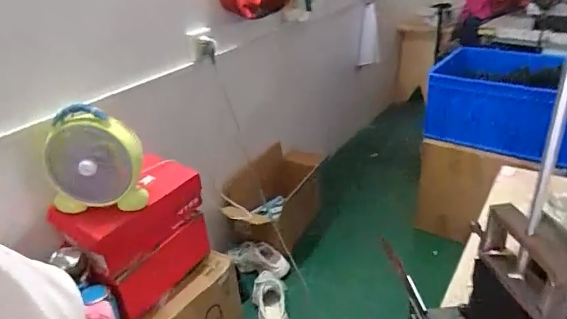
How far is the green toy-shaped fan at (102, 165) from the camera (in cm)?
100.8
